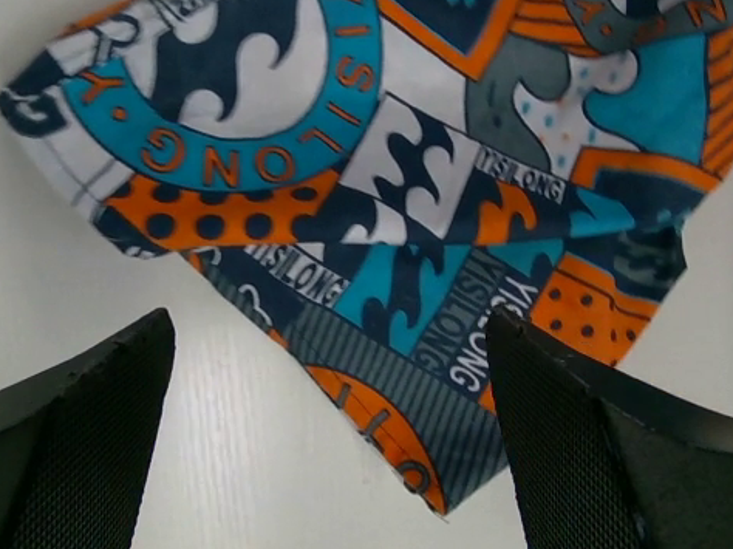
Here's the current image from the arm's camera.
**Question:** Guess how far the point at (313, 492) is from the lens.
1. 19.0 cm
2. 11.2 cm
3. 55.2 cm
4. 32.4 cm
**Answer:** 4.

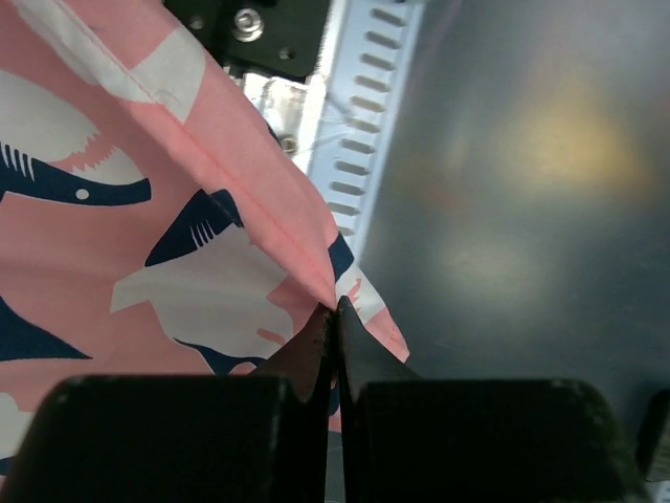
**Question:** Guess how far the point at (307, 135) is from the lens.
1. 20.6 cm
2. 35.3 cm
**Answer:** 1.

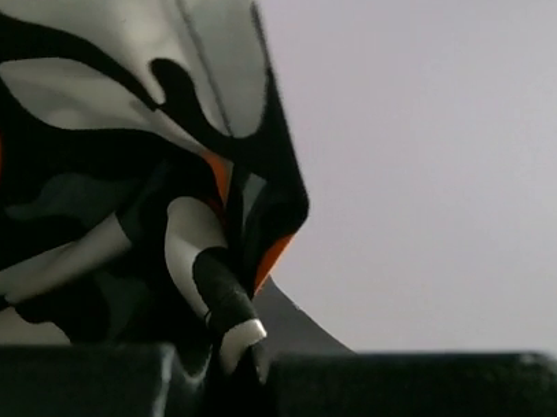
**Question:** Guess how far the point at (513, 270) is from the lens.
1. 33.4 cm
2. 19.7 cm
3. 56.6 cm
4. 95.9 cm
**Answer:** 3.

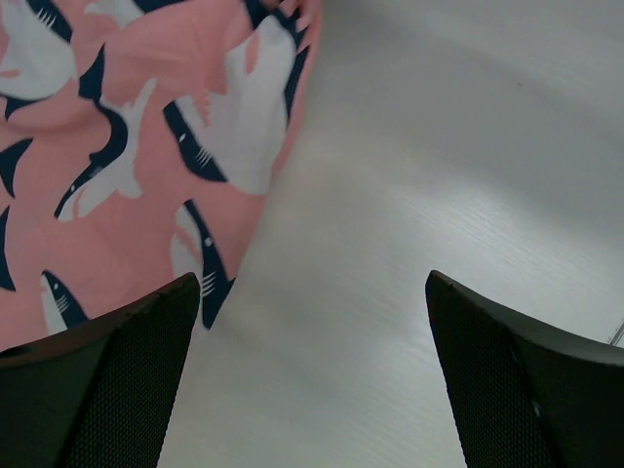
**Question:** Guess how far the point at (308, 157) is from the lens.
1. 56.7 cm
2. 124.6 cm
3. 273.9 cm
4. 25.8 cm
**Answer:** 4.

